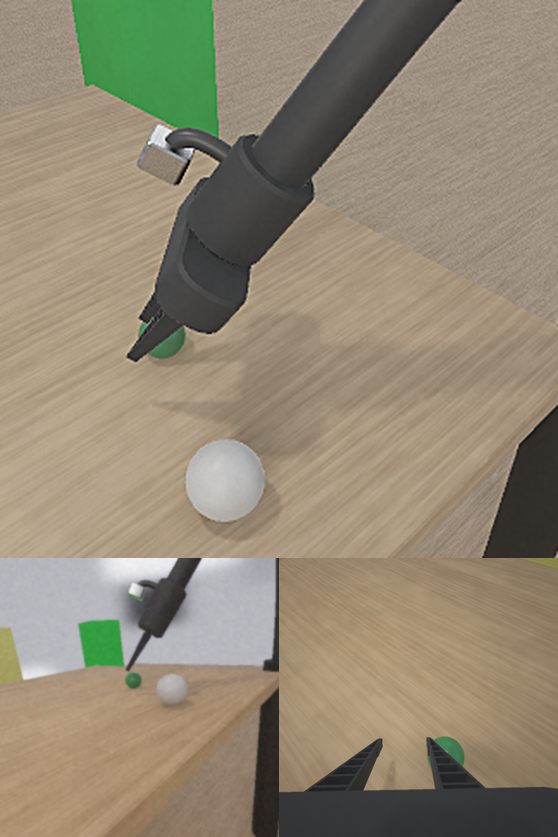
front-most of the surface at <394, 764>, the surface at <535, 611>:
surface at <394, 764>
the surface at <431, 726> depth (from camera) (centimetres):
21
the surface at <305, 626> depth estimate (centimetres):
31
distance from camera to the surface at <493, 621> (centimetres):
32
